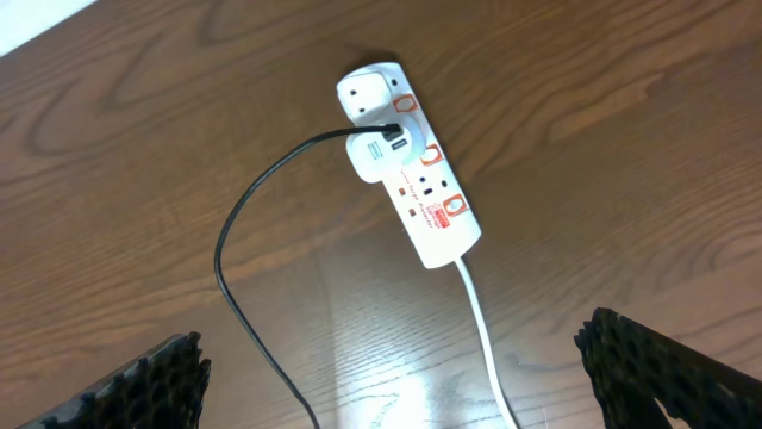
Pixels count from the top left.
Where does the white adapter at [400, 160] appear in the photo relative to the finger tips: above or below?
Above.
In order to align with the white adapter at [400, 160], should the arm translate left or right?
Right.
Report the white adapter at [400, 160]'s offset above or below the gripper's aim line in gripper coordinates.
Down 29 mm.
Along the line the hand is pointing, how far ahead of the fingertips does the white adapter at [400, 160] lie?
258 mm.
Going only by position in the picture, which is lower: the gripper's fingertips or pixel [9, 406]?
Pixel [9, 406].
